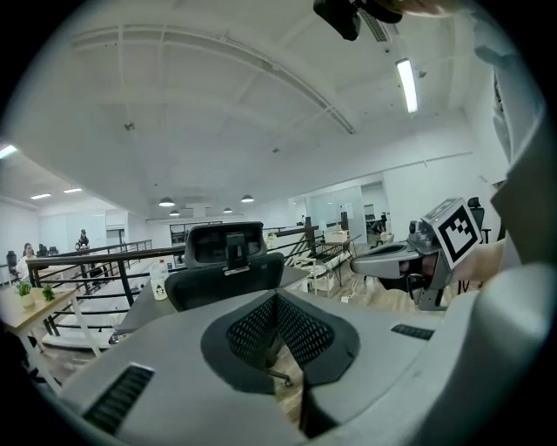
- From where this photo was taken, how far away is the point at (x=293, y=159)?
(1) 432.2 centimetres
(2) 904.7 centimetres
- 1
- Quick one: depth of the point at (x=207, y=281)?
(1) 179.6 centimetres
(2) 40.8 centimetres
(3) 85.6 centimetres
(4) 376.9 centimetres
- 2
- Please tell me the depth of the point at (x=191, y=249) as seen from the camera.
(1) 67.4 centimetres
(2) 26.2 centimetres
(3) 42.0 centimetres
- 3
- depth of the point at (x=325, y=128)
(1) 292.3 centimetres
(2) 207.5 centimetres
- 1
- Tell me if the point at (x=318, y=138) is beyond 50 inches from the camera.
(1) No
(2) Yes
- 2
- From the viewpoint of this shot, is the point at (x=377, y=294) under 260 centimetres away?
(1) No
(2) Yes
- 2
